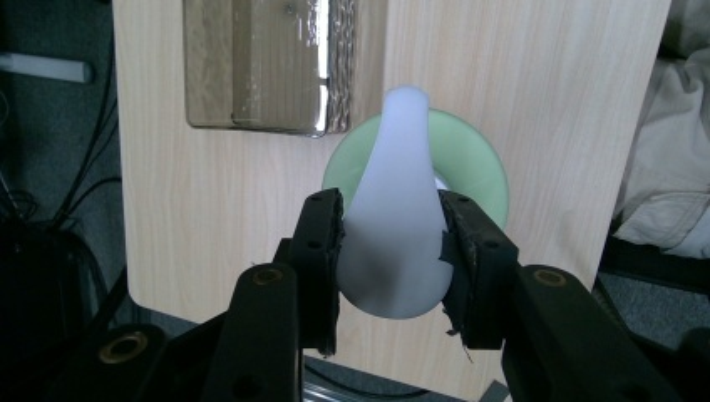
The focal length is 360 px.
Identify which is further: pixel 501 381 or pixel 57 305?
pixel 57 305

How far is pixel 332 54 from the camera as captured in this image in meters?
0.32

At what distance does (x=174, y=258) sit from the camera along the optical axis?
51.6 cm

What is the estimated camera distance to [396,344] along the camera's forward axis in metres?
0.44

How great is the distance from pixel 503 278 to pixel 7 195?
81.77 inches

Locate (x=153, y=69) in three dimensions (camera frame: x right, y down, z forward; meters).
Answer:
(-0.259, -0.169, 0.464)

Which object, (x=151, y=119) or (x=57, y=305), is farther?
(x=57, y=305)

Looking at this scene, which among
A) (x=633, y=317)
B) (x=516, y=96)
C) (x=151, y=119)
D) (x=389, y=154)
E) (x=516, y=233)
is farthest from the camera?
(x=633, y=317)

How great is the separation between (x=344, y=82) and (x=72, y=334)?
1.65 meters

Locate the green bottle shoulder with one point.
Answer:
[478, 168]

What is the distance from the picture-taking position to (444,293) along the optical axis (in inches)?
3.62

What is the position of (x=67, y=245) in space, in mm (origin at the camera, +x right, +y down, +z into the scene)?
(-1131, 173, 1418)

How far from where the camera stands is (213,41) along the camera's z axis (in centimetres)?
39.3

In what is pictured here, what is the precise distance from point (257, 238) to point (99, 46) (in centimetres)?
125.9

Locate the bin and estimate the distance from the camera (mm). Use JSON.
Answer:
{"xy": [263, 67], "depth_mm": 417}

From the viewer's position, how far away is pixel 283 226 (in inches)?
17.89

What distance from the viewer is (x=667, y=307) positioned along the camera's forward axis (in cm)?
95.3

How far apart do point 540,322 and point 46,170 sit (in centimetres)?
190.0

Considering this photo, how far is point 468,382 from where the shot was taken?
1.394ft
